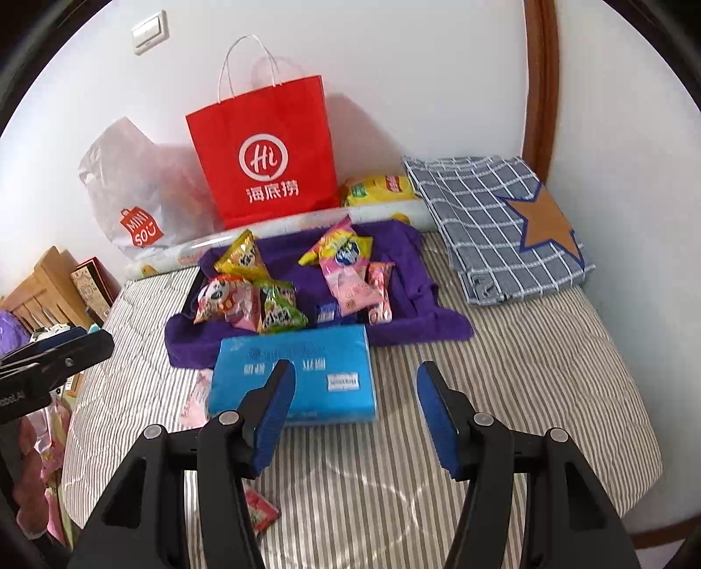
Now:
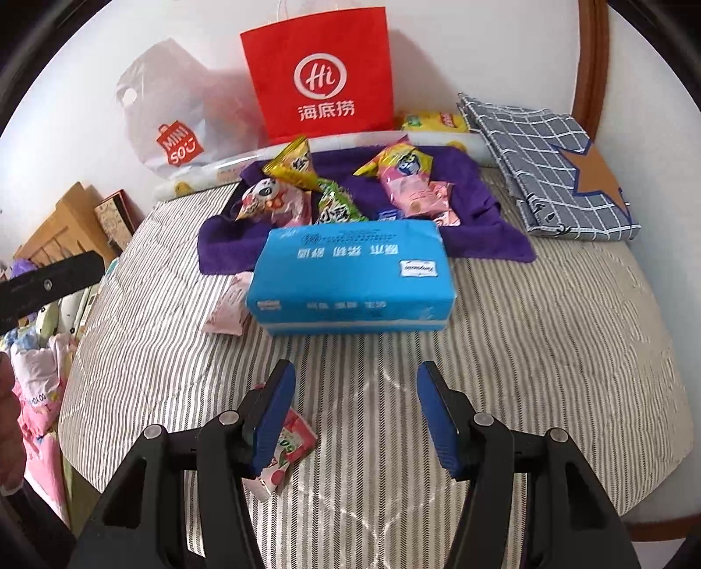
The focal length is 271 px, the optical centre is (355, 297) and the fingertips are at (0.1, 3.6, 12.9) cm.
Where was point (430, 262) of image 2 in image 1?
[354, 374]
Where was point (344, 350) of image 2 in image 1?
[293, 442]
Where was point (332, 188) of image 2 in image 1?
[273, 292]
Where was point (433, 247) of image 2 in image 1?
[359, 357]
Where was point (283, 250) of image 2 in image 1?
[232, 364]
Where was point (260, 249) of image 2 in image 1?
[216, 352]
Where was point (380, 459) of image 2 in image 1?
[329, 528]
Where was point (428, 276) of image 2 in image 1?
[351, 389]
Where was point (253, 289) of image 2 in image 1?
[211, 397]
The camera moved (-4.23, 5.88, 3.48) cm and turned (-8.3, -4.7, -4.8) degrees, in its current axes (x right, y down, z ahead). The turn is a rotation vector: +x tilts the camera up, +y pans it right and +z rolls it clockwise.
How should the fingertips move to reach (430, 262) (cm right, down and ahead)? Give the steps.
Match in image 1: (354, 374)
Lens distortion: small
Corrected for the turn = (354, 374) rotated by (8.3, 4.7, 4.8) degrees = (371, 334)
Parallax in y = 334 − 262 = 72 px
Pixels from centre = 334 − 297 = 37 px
Depth = (focal length × move down − pixels from centre × move ahead) ÷ parallax = (271 × 5.88 − 37 × 3.48) ÷ 72 = (1593.48 − 128.76) ÷ 72 = 1464.72 ÷ 72 = 20.3 cm
Right of the camera ≈ 5.8 cm
Down from the camera ≈ -2.7 cm
Offset = (right, down, depth) − fingertips = (5.8, -2.7, 20.3) − (0.1, 3.6, 12.9) = (5.7, -6.3, 7.4) cm
Between the fingers? no
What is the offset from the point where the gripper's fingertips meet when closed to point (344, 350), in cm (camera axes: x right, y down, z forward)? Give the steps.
Match in image 1: (293, 442)
Lens distortion: too large to triangulate
Estimated depth ≈ 22.5 cm
Right of the camera = (x − centre x) × depth ÷ focal length = (344 − 355) × 22.5 ÷ 271 = -0.9 cm
Down from the camera = (y − centre y) × depth ÷ focal length = (350 − 297) × 22.5 ÷ 271 = 4.4 cm
Offset = (right, down, depth) − fingertips = (-0.9, 4.4, 22.5) − (0.1, 3.6, 12.9) = (-1.0, 0.8, 9.6) cm
Between the fingers? no
